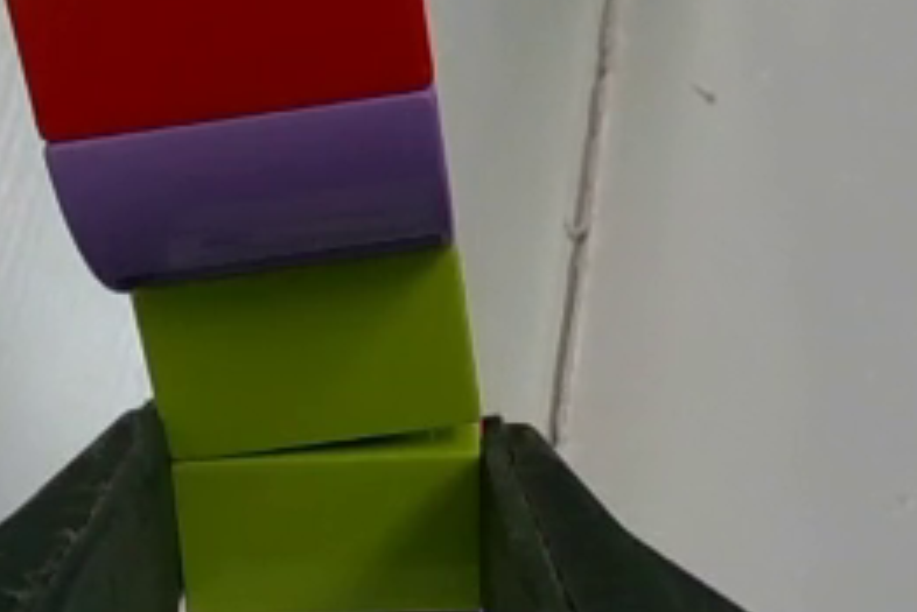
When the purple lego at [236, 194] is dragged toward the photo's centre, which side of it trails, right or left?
left
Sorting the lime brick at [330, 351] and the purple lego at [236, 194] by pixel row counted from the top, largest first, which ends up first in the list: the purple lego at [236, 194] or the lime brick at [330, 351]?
the lime brick
